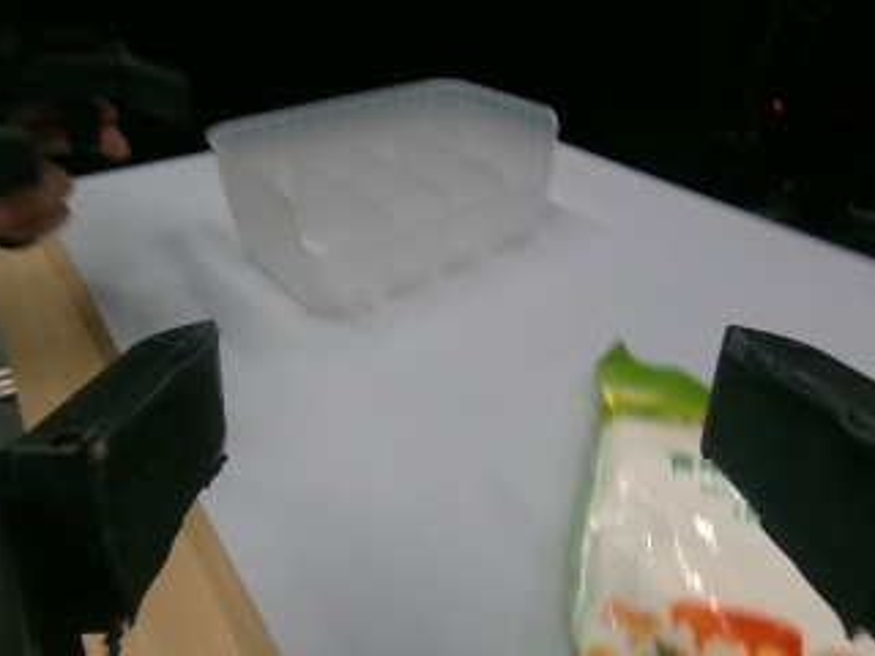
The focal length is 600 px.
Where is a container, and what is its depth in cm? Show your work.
Pixel: (384, 184)
Edges: (236, 229), (551, 159)
Size in the image = √((551 − 236)² + (229 − 159)²) = 323 px
Physical size ≈ 24.6 cm
Depth = focal length × physical size / size in the image = 600 × 24.6 / 323 = 45.7 cm
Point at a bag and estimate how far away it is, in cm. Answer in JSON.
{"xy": [676, 534], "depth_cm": 23.5}
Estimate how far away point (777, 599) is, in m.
0.209
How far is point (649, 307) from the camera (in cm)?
40.5
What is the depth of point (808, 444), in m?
0.073
